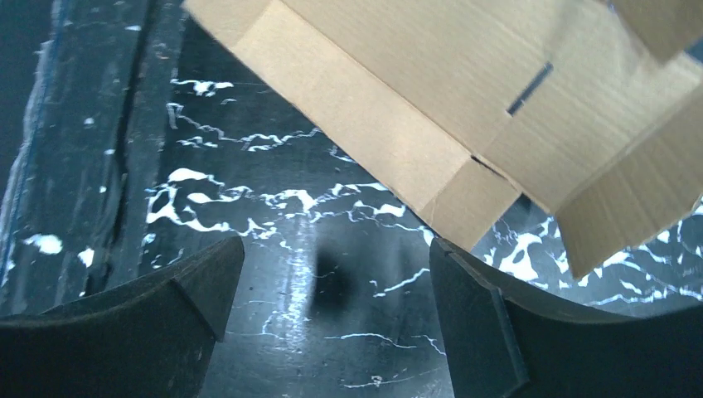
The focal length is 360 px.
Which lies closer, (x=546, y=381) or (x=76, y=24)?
(x=546, y=381)

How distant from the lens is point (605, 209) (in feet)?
0.53

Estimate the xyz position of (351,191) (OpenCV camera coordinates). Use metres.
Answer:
(-0.001, -0.007, 0.229)

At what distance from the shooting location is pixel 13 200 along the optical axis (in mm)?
252

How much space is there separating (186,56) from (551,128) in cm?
24.2

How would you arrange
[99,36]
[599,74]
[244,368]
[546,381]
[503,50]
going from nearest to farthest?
[546,381], [599,74], [503,50], [244,368], [99,36]

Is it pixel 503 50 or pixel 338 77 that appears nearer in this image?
pixel 503 50

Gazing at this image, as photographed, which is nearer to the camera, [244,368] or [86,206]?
[244,368]

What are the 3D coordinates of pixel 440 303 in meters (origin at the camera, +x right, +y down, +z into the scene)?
(0.032, 0.037, 0.132)

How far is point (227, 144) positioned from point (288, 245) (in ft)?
0.26

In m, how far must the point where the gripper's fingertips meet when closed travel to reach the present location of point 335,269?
0.08

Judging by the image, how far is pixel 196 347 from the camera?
0.10 m

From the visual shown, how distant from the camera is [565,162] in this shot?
0.603 feet

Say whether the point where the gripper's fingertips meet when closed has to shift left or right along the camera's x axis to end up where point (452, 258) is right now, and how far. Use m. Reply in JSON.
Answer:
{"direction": "right", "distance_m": 0.040}

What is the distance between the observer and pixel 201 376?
0.11 metres

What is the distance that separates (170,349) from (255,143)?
0.17 meters

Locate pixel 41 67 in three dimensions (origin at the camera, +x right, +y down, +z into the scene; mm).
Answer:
(-232, -101, 266)

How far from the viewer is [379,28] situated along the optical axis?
221mm

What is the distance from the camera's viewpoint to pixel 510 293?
0.08 meters

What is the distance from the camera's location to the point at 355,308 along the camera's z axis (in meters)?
0.22

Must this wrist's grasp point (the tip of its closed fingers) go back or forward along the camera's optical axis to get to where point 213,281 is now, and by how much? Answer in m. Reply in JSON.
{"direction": "back", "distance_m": 0.032}

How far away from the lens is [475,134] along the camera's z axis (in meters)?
0.21

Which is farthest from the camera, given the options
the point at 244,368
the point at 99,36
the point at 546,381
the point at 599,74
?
the point at 99,36

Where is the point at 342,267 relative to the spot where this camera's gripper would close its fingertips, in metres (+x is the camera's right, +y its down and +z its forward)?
(0.002, 0.022, 0.073)

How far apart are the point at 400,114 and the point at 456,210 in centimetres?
7.1

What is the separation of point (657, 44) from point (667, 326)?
0.498 feet

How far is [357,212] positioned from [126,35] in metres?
0.22
